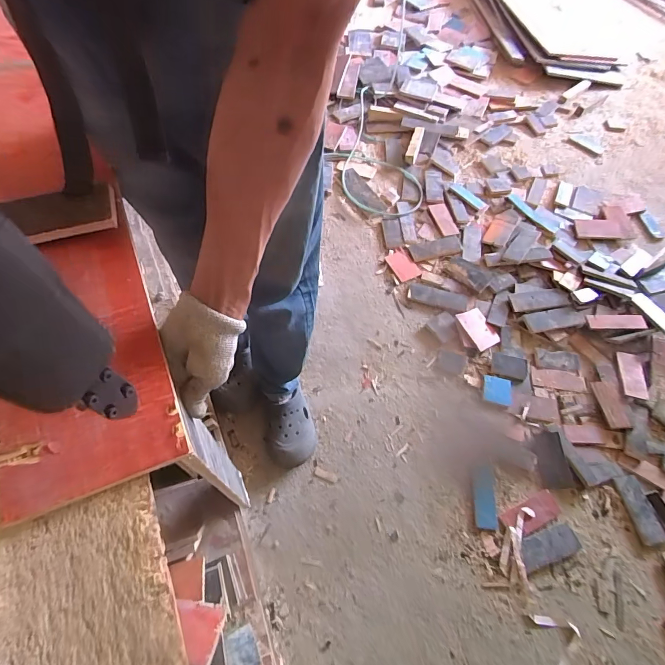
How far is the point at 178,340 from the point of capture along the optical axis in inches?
16.60

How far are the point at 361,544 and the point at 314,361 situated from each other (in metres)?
0.485

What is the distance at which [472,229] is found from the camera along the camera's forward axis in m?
1.450

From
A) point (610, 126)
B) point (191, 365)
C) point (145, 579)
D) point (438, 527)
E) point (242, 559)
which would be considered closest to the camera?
point (145, 579)

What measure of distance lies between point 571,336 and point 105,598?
4.271 ft

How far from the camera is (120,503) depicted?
348mm

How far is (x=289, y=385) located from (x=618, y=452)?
0.877 m

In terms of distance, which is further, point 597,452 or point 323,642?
point 597,452

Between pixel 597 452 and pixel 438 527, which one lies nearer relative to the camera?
pixel 438 527

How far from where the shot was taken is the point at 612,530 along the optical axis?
93.3 cm

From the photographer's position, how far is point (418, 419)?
1.084 m

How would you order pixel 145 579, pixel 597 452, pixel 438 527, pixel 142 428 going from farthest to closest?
pixel 597 452, pixel 438 527, pixel 142 428, pixel 145 579

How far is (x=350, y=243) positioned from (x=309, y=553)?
0.985 metres

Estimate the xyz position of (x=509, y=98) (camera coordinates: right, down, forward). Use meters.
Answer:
(0.864, -1.146, 1.935)

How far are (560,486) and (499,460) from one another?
0.148m

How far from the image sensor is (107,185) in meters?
0.477

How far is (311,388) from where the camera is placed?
3.638 ft

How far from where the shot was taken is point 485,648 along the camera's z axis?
0.809 metres

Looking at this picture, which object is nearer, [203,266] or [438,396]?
[203,266]

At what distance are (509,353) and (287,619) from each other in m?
0.899

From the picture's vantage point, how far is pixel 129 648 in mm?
299

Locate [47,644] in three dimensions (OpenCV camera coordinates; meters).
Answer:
(-0.210, 0.230, 0.292)

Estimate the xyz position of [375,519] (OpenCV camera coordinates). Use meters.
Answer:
(0.102, 0.443, 0.937)
